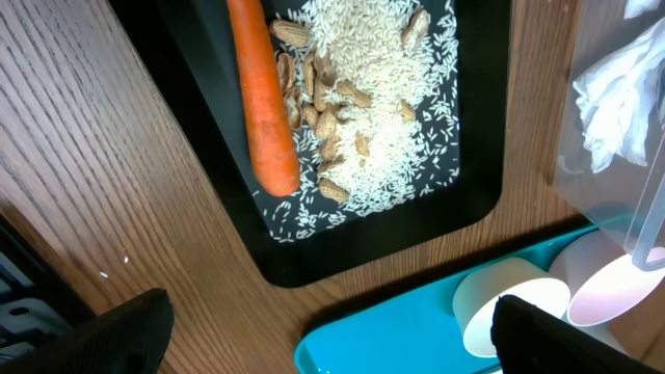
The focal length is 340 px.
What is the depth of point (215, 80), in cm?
19.8
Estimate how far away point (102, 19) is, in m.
0.17
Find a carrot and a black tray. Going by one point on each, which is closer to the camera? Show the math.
Carrot: at (262, 99), depth: about 18.9 cm
Black tray: at (374, 249), depth: about 26.5 cm
Depths: 18.9 < 26.5
Closer: carrot
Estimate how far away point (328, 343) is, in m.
0.37
